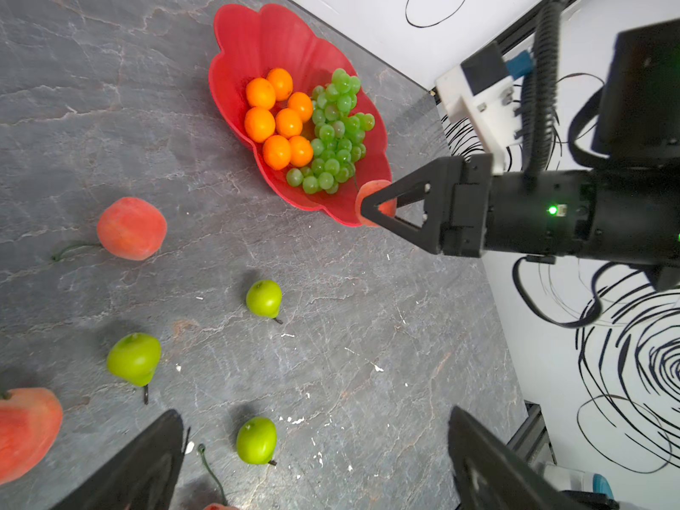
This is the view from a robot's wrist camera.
Q1. Where do I need to move, side to side and up and down, to be pointing at the red flower-shaped fruit bowl at 267,39? Round it.
A1. 5 cm to the left / 15 cm up.

Q2. State whether the orange ball at 275,147 appears left or right of the gripper.
A2. Left.

Q3. The orange ball at 275,147: still ahead of the fingertips after they advance 20 cm in the direction they face?
A3. Yes.

